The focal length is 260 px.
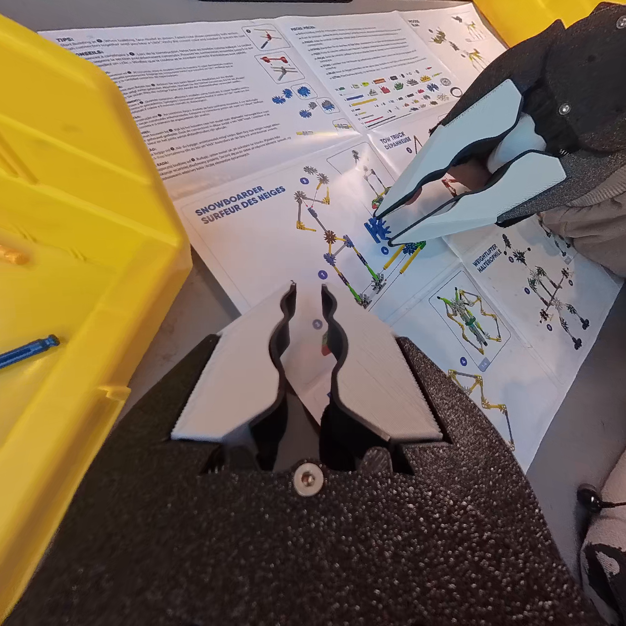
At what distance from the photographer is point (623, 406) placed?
24.6 cm

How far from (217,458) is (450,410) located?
60 mm

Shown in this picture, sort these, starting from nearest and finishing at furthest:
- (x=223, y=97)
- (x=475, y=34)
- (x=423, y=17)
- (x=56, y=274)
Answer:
(x=56, y=274)
(x=223, y=97)
(x=423, y=17)
(x=475, y=34)

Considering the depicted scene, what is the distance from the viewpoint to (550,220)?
0.916ft

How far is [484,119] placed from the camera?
0.16 meters

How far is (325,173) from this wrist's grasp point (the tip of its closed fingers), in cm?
11.6

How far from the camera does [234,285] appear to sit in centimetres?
16.2

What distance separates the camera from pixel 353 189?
0.715 feet

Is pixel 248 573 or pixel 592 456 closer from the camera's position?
pixel 248 573

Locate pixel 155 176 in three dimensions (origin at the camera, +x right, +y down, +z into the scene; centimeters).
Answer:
(-5.1, -4.4, 8.4)

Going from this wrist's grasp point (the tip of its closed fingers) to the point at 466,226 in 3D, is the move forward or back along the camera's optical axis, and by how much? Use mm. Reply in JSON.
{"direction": "forward", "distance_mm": 19}

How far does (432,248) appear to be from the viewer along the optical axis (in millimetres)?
227

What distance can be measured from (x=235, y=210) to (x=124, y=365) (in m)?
0.12

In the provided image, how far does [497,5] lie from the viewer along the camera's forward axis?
1.294 ft

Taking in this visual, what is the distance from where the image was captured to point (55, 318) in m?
0.13

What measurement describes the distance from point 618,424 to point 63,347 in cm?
41.7

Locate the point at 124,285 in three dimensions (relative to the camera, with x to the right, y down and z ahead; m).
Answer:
(-0.070, -0.010, 0.097)

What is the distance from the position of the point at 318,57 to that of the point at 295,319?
26.6 cm

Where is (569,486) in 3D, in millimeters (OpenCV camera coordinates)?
(194, 131, 198)

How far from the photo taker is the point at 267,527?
0.05 meters

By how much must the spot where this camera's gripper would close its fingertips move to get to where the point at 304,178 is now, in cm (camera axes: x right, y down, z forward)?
(-0.7, -9.1, 5.2)

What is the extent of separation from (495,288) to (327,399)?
192 millimetres

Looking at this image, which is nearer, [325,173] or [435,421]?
[435,421]

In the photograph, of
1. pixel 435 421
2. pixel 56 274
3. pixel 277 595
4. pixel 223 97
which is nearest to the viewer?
pixel 277 595

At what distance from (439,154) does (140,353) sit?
20.0 cm

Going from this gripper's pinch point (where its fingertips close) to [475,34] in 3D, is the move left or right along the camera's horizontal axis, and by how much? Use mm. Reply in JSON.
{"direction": "right", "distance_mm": 238}

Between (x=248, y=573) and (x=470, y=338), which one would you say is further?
(x=470, y=338)
